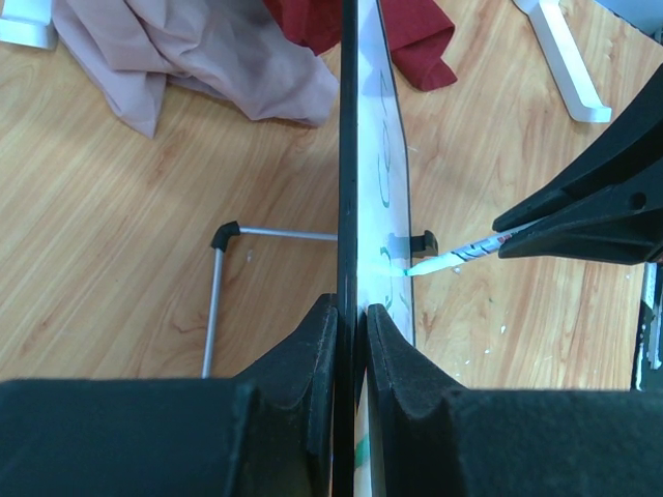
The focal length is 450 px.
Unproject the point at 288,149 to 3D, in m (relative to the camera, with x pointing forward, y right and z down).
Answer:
(0.373, -0.035, -0.082)

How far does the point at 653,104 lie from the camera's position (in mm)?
192

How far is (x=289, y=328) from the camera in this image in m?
0.325

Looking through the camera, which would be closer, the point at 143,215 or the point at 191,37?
the point at 191,37

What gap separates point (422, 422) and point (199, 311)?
0.292 metres

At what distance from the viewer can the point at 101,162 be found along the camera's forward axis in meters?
0.327

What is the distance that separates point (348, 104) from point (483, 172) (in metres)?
0.307

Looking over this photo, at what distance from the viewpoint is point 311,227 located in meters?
0.355

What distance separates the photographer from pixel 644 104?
19.6 centimetres

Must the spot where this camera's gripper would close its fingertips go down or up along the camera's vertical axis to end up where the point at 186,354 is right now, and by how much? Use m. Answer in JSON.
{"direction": "down", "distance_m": 0.051}

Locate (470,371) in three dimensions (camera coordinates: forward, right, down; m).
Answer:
(0.352, 0.112, 0.098)

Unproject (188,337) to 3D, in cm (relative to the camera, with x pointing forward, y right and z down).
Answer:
(30.5, -9.6, 6.0)

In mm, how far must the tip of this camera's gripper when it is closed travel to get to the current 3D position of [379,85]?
108

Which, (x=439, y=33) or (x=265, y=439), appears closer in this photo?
(x=265, y=439)

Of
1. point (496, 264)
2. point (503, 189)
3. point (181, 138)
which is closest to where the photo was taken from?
point (181, 138)

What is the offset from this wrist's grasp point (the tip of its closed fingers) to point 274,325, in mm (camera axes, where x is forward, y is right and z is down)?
(174, -48, 35)

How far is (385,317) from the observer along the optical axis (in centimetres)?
12.2

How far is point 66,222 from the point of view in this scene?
0.309 metres

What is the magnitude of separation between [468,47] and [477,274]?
0.256 m

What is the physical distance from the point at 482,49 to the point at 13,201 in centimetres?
45.2

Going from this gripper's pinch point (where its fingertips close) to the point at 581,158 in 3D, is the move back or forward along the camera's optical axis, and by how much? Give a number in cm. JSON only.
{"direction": "forward", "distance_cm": 7.7}

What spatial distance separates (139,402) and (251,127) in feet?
1.170

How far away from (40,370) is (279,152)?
0.730 ft

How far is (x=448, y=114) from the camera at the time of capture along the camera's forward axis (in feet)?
1.422

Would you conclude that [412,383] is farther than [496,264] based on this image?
No

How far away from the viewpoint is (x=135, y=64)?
11.69 inches

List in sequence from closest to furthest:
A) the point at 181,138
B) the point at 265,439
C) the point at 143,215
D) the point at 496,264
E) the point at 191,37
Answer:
1. the point at 265,439
2. the point at 191,37
3. the point at 143,215
4. the point at 181,138
5. the point at 496,264
